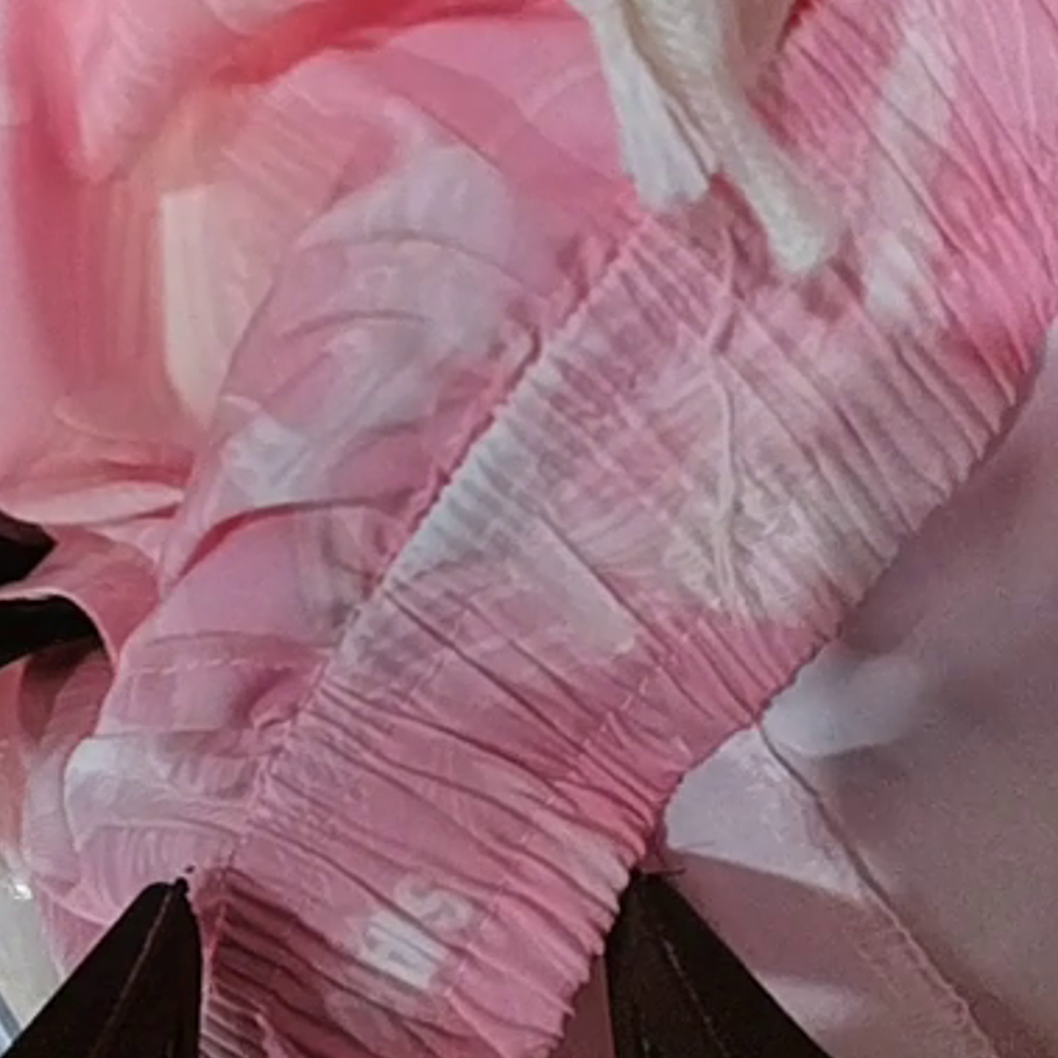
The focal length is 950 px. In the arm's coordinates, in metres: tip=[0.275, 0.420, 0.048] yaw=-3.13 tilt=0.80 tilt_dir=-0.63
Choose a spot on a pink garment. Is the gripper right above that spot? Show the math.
Pink garment: pixel (392, 314)
Where the gripper would land: (404, 928)
Offset right in the image ≈ -0.001 m
Offset up in the image ≈ 0.066 m
Image right, in the arm's axes = (cos(yaw), sin(yaw)) = (cos(-3.13), sin(-3.13)) = (-1.000, -0.012)
Image up, in the arm's axes = (-sin(yaw), cos(yaw)) = (0.012, -1.000)
Move = offset right * image right + offset up * image up = -0.001 * (-1.000, -0.012) + 0.066 * (0.012, -1.000) = (0.002, -0.066) m
Target = tip + move = (0.275, 0.420) + (0.002, -0.066) = (0.277, 0.354) m
Distance to move = sqrt(0.002^2 + (-0.066)^2) = 0.066 m
Lined up (within 0.02 m)? 0.066 >= 0.02, so no
